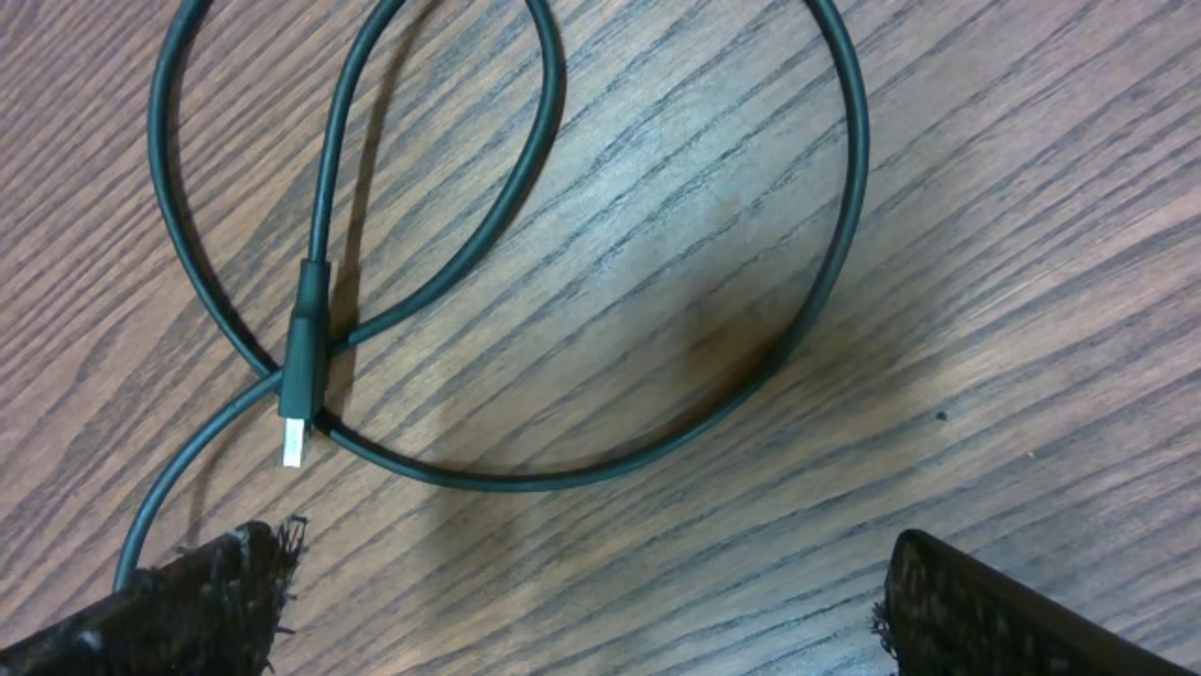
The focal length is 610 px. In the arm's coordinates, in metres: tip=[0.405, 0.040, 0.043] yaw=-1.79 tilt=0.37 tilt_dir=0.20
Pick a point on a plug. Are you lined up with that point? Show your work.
Plug: at (306, 359)
Spot straight below the gripper: (629, 464)
Error right in the image ≈ -0.077 m
Error up in the image ≈ 0.025 m
Image right, in the arm's axes = (cos(yaw), sin(yaw)) = (cos(-1.79), sin(-1.79)) = (-0.217, -0.976)
Image up, in the arm's axes = (-sin(yaw), cos(yaw)) = (0.976, -0.217)
Move = error right · image right + error up · image up = -0.077 · (-0.217, -0.976) + 0.025 · (0.976, -0.217) = (0.041, 0.070) m
Target = tip + move = (0.405, 0.040) + (0.041, 0.070) = (0.446, 0.110) m
Distance to move = √(0.041² + 0.070²) = 0.081 m
Lined up (within 0.02 m)? 0.081 ≥ 0.02, so no
